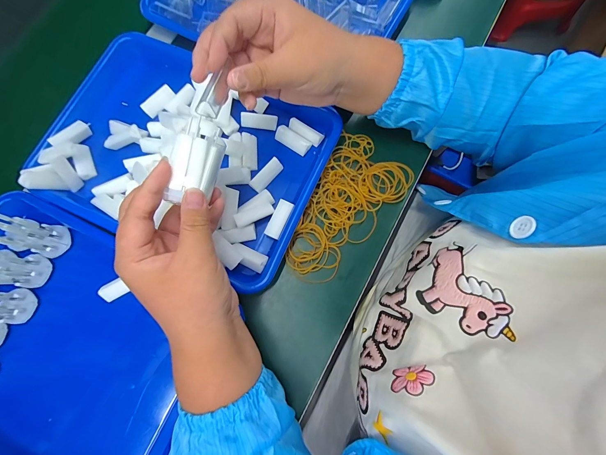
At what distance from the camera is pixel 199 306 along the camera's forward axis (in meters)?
0.225

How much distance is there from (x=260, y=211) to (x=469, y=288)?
8.74 inches

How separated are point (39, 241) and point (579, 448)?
1.608ft

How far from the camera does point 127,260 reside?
0.219 metres

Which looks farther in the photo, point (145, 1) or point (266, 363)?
point (145, 1)

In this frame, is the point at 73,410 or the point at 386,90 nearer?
the point at 386,90

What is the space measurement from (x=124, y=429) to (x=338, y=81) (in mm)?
477

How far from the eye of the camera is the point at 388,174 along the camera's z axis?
1.194ft

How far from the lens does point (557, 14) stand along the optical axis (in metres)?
1.205

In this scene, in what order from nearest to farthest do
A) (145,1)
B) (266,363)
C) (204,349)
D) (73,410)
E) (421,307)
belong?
1. (204,349)
2. (421,307)
3. (266,363)
4. (73,410)
5. (145,1)

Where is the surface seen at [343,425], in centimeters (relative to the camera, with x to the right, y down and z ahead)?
(5.7, 28.4, 41.9)

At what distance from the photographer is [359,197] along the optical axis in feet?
1.170

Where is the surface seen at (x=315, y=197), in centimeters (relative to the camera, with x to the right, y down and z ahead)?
(1.6, -3.6, 35.6)

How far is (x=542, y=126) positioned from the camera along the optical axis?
28.1 cm

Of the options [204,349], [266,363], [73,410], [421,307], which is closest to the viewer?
[204,349]

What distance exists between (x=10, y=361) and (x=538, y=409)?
0.510 meters

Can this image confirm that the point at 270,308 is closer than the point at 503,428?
No

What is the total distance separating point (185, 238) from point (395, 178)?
256 mm

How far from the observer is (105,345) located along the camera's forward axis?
0.428m

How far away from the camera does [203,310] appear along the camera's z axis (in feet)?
0.744

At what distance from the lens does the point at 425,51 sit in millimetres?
292

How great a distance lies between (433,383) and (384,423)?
5.3 centimetres

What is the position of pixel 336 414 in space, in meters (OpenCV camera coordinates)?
(0.049, 0.272, 0.427)
